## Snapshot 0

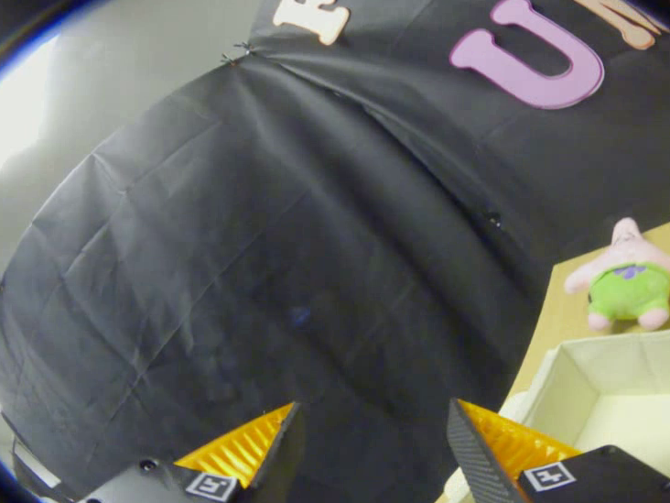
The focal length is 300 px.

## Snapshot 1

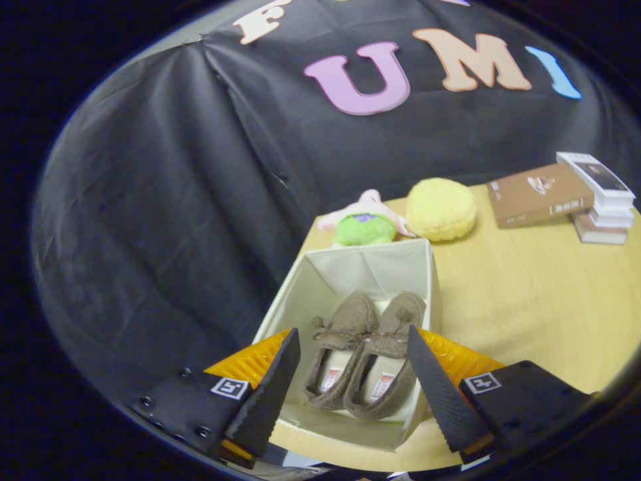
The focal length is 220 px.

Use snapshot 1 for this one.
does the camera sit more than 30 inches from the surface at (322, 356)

nope

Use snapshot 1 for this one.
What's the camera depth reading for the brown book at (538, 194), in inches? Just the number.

11.5

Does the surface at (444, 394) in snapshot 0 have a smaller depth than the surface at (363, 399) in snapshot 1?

nope

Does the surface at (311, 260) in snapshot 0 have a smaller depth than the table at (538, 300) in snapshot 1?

nope

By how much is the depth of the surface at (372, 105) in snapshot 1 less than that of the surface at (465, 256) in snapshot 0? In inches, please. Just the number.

6.5

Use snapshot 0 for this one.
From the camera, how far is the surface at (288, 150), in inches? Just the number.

30.6

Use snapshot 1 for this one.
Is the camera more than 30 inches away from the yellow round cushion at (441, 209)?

nope

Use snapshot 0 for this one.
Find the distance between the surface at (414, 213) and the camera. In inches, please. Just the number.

29.8

